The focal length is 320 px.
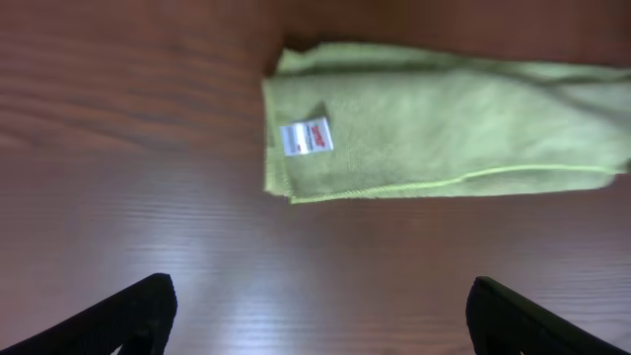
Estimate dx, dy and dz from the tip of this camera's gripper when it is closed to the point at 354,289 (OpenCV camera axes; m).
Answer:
(0.032, 0.062, 0.180)

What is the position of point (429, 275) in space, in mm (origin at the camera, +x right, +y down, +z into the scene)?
(99, 87, 286)

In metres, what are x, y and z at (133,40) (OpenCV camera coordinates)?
(-0.126, -0.094, 0.217)

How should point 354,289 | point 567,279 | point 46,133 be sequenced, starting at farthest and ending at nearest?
point 567,279 > point 354,289 > point 46,133

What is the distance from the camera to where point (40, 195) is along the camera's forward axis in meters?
0.222

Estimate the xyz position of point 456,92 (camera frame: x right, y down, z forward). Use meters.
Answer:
(0.105, -0.065, 0.241)

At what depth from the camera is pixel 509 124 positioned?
0.854 feet

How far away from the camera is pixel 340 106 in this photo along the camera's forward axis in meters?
0.231

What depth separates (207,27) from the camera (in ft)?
0.733

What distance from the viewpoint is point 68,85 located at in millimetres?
214

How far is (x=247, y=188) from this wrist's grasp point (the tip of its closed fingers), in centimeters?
16.3

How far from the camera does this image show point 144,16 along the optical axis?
21.5cm

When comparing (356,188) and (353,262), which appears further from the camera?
(353,262)

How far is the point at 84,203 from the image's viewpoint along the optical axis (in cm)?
22.8

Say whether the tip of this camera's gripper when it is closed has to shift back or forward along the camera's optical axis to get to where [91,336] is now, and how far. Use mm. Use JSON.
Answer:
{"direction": "back", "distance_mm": 33}

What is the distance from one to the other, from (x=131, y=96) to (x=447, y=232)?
0.895ft

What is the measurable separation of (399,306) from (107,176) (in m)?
0.259

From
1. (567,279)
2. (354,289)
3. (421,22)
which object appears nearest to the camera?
(421,22)

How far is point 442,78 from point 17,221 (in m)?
0.321

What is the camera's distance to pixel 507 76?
245mm

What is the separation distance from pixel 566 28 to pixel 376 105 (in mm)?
188

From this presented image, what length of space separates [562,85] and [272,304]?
306 millimetres

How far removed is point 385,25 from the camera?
0.802 feet

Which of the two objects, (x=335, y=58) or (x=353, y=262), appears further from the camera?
(x=353, y=262)

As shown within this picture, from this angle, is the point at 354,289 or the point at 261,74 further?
the point at 354,289

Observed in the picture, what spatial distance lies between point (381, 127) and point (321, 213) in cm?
8.2

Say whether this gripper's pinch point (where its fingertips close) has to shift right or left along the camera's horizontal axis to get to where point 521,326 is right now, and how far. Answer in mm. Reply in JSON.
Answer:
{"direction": "right", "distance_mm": 46}
